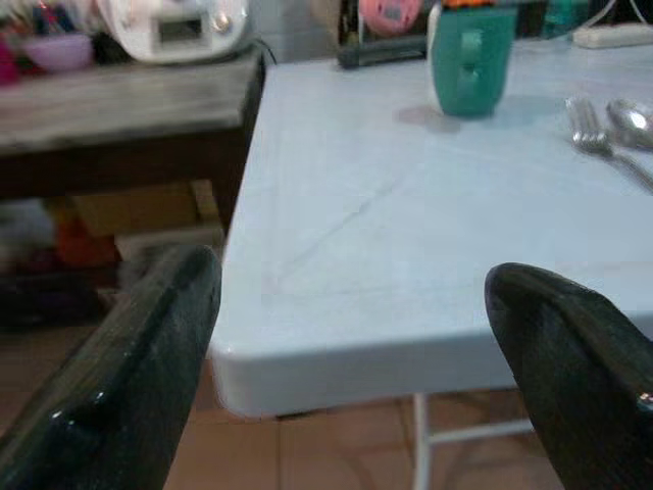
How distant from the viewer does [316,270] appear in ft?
0.75

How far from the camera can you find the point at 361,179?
0.32 meters

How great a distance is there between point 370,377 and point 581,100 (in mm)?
329

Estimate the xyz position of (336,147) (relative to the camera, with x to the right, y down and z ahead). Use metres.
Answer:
(0.007, -0.089, 0.382)

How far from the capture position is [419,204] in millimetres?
281

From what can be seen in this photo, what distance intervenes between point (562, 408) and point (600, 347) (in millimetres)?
15

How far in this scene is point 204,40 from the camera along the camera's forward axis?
2.623 ft

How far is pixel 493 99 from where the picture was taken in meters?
0.40

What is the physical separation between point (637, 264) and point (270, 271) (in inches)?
7.60

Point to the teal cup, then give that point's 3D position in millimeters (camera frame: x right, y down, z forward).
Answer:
(469,62), at (129, -164, 373)

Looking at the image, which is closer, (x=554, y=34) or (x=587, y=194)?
(x=587, y=194)

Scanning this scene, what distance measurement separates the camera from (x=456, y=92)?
1.310 feet

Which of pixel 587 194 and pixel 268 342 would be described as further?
pixel 587 194

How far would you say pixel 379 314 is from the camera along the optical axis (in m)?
0.20

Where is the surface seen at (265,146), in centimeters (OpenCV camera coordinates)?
(-6.1, -9.4, 40.1)

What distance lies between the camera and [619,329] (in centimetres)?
6.7

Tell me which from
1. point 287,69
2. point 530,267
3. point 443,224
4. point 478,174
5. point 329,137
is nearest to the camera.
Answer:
point 530,267

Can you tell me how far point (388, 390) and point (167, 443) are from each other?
144 mm
